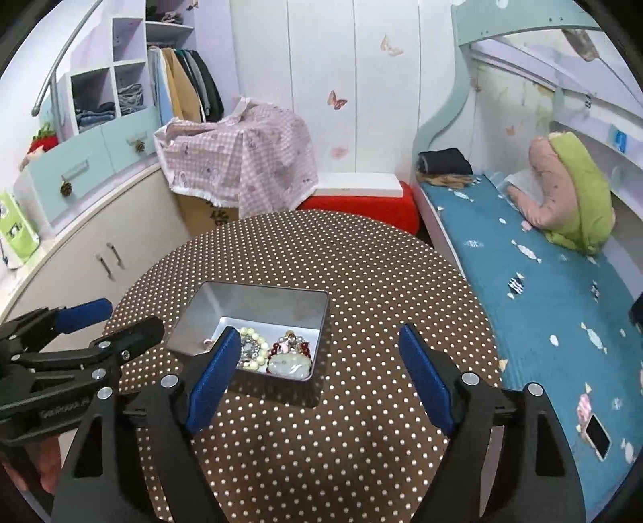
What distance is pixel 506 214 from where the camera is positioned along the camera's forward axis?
1.029 meters

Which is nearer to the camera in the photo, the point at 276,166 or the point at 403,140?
the point at 276,166

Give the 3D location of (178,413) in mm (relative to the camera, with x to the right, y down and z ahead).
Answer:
(-43, 46, 59)

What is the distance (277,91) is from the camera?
1288 millimetres

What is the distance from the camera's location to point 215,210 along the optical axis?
1081 mm

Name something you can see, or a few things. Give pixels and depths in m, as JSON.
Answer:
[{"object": "bed", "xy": [502, 257], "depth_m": 0.781}, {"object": "pale carved pendant", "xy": [289, 365], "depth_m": 0.236}]

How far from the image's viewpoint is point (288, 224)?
0.475m

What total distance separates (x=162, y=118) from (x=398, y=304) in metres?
1.333

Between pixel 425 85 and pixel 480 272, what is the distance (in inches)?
48.08

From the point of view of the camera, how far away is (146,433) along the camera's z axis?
17.8cm

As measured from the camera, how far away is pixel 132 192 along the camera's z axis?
777 millimetres

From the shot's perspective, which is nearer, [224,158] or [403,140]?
[224,158]

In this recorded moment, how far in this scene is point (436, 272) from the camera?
34.2cm

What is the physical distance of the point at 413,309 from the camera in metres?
0.294

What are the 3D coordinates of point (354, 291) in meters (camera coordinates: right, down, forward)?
(0.050, 0.031, 0.328)

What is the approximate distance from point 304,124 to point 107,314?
1.490m

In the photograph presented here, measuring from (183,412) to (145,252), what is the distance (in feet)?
3.577

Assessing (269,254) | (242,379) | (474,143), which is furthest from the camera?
(474,143)
